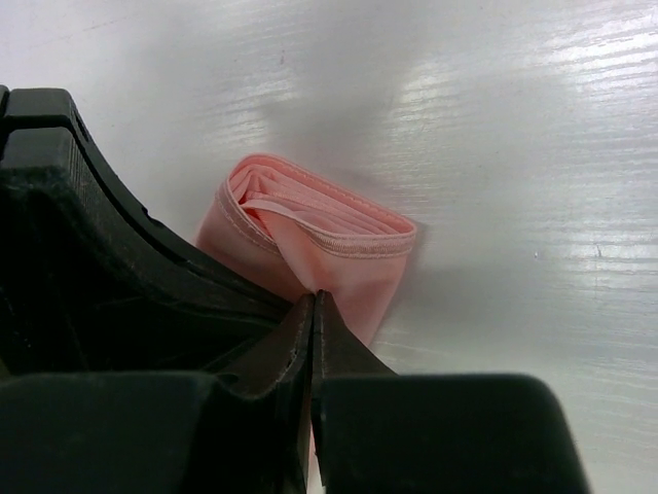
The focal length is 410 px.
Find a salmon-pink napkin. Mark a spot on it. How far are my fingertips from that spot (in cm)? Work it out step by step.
Where the fingertips would meet: at (316, 302), depth ~ 14.9 cm
Salmon-pink napkin: at (293, 232), depth ~ 14.3 cm
Ahead = object depth - fingertip depth = 14.3 - 14.9 = -0.6 cm
Right of the fingertips ~ -0.8 cm
Down from the fingertips ~ -2.5 cm
Total distance = sqrt(ahead**2 + right**2 + down**2) = sqrt((-0.6)**2 + (-0.8)**2 + (-2.5)**2) = 2.7 cm
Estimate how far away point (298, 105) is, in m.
0.151
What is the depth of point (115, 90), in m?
0.182
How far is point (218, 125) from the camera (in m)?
0.167
